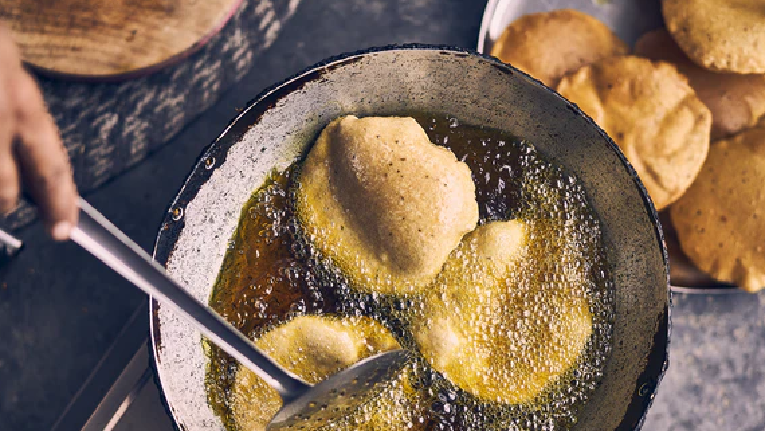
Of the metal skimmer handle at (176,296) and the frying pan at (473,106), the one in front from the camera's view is the metal skimmer handle.
